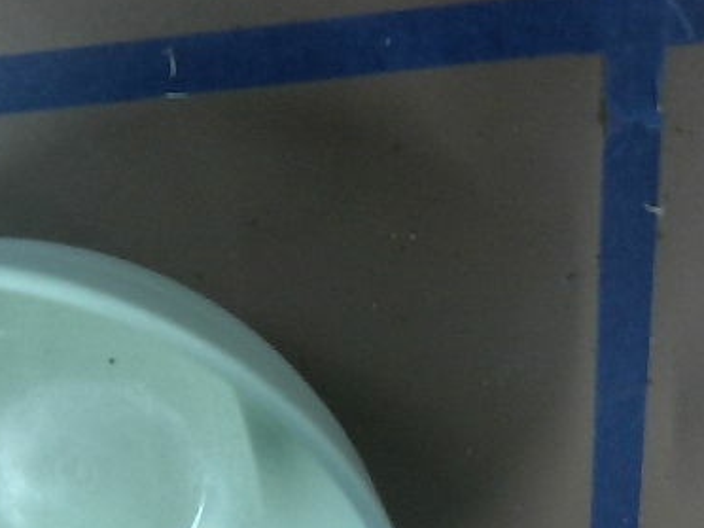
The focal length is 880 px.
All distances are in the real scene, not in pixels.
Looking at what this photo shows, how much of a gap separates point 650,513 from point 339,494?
0.264ft

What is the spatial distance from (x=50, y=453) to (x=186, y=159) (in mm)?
67

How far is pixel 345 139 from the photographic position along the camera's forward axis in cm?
15.7

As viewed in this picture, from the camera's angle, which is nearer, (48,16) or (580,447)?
(48,16)

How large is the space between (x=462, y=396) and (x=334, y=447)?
0.062m

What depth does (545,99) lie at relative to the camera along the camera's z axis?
0.510 feet

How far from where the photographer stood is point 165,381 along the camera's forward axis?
0.164m

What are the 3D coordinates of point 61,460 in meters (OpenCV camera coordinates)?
(-0.059, 0.040, 0.173)

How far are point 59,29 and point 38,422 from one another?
0.249 ft

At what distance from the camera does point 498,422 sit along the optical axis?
0.582 feet

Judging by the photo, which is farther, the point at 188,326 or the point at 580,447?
the point at 580,447

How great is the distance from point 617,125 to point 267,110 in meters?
0.061

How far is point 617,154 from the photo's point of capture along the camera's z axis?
15.9 cm

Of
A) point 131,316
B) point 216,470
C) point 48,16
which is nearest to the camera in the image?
point 131,316

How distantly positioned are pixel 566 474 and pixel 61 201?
11.4 centimetres

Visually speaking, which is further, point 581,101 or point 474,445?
point 474,445

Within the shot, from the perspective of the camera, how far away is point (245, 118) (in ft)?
0.509

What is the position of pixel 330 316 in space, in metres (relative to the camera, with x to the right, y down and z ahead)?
(-0.004, 0.010, 0.168)

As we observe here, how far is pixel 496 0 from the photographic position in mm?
150

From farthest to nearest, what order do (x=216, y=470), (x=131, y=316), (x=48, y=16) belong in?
1. (x=216, y=470)
2. (x=48, y=16)
3. (x=131, y=316)

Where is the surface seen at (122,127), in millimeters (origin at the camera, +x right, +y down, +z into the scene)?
(-41, -24, 155)

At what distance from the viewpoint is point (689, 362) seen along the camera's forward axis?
0.569 ft

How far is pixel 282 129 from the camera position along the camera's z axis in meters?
0.156
